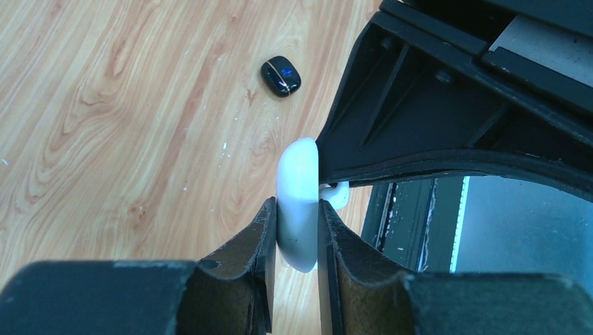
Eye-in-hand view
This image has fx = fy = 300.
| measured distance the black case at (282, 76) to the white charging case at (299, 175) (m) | 0.282 |
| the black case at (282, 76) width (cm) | 4.3 |
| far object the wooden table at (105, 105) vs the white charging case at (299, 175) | wooden table |
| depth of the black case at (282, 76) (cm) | 39.1 |
